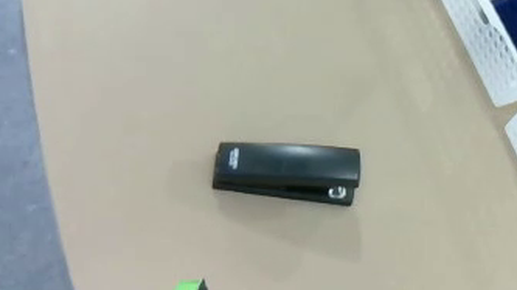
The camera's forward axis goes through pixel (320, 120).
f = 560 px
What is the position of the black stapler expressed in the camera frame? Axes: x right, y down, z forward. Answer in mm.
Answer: [-21, 40, 427]
